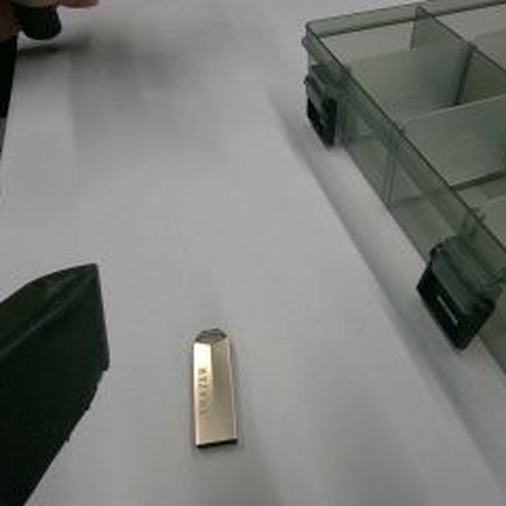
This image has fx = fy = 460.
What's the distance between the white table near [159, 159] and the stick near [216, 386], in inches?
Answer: 5.1 in
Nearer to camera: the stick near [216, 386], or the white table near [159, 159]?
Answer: the stick
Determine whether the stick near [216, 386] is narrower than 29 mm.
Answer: yes
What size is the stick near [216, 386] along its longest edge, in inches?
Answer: 1.5 in
